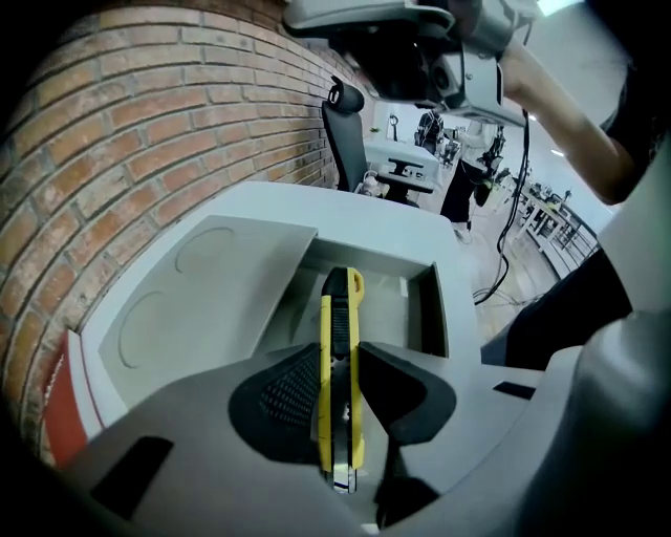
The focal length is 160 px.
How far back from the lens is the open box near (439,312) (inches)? That's 5.0 inches.
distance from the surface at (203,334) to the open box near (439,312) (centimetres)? My estimate is 19.3 centimetres.
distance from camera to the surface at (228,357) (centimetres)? Depth: 8.3 centimetres.
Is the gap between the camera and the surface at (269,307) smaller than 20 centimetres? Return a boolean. true
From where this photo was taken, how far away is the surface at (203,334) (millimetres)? 90 millimetres, roughly.
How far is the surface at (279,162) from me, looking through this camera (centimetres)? It's 53.9 centimetres away.
